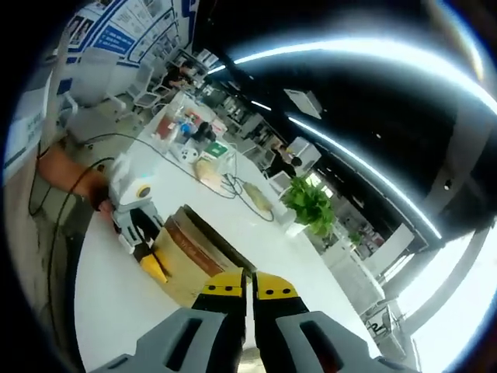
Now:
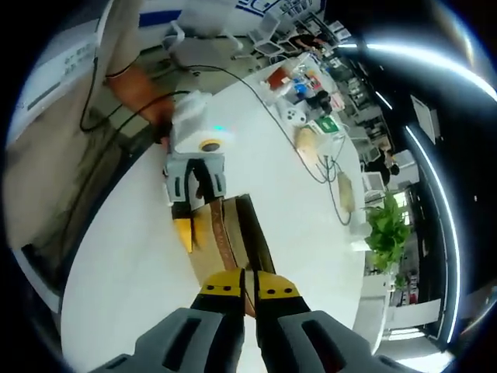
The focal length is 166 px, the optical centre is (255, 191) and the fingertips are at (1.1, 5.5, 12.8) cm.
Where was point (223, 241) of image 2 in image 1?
[194, 250]
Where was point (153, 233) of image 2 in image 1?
[126, 283]
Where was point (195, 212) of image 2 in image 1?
[153, 247]
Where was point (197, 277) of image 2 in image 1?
[178, 303]
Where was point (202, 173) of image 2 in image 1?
[143, 220]
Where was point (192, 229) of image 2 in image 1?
[158, 262]
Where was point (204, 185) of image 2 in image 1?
[148, 229]
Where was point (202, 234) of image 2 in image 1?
[168, 262]
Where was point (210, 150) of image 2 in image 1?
[144, 195]
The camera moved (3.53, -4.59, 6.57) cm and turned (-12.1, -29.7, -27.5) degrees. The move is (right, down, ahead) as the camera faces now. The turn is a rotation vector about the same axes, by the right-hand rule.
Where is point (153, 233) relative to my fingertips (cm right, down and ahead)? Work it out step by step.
Same point in image 1: (126, 283)
Lens distortion: too large to triangulate
Depth ≈ 21.5 cm
Right of the camera ≈ -15.8 cm
Down from the camera ≈ 6.5 cm
From the fingertips = (right, down, depth) − fingertips = (-15.8, 6.5, 21.5) − (1.1, 5.5, 12.8) = (-16.9, 1.0, 8.7) cm
If I closed now, would that point be between the fingertips? no
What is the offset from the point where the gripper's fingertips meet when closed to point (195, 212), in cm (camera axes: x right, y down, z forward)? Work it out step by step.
Same point in image 1: (153, 247)
Lens distortion: too large to triangulate
Depth ≈ 19.9 cm
Right of the camera ≈ -7.7 cm
Down from the camera ≈ 2.7 cm
From the fingertips = (right, down, depth) − fingertips = (-7.7, 2.7, 19.9) − (1.1, 5.5, 12.8) = (-8.8, -2.8, 7.1) cm
If I closed now, would that point be between the fingertips? no
